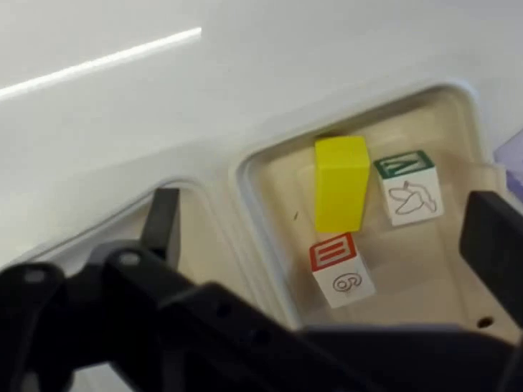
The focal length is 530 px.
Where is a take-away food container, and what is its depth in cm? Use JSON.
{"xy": [412, 268], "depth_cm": 35.6}
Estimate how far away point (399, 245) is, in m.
0.350
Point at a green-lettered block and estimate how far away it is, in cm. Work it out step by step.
Position in the image: (410, 192)
Opposite edges: (401, 153), (420, 221)
Size in pixels = sqrt((420 - 401)**2 + (221 - 153)**2) = 71 px
Physical size ~ 4.2 cm
Depth = focal length * physical size / size in pixels = 530 * 4.2 / 71 = 31.4 cm
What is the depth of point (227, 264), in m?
0.334
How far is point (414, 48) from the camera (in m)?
0.304
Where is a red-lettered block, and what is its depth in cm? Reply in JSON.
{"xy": [343, 271], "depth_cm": 32.4}
